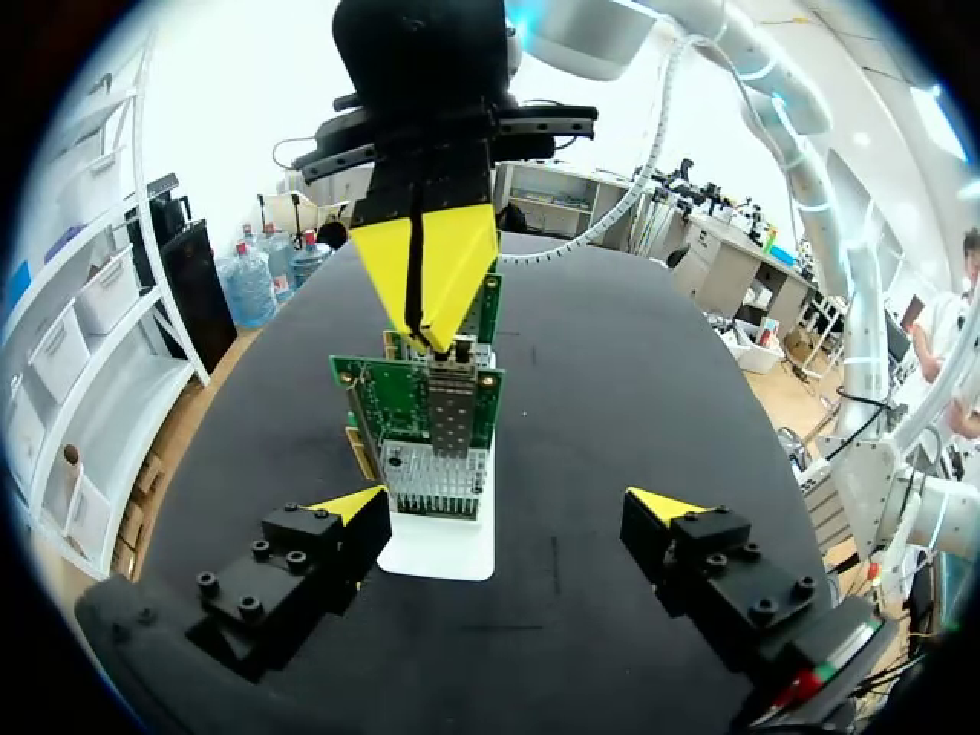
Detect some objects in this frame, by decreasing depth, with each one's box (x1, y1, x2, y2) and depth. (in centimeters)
- white desk: [495, 162, 637, 251], 243.4 cm
- white storage bin: [735, 320, 786, 374], 167.2 cm
- white desk: [672, 213, 813, 337], 152.9 cm
- blue water bottle: [292, 230, 332, 289], 129.1 cm
- blue water bottle: [228, 242, 276, 328], 128.4 cm
- green circuit board: [459, 265, 504, 345], 18.3 cm
- green circuit board: [331, 357, 504, 449], 11.9 cm

